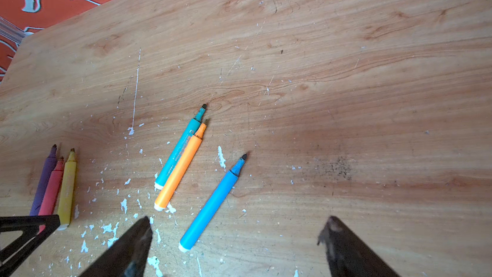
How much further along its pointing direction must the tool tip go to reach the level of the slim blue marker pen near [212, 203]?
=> 0.098 meters in the pointing direction.
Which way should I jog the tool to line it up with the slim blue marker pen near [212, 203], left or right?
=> Looks like left.
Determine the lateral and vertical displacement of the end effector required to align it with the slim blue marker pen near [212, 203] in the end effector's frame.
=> Shift 0.027 meters left and 0.100 meters down.
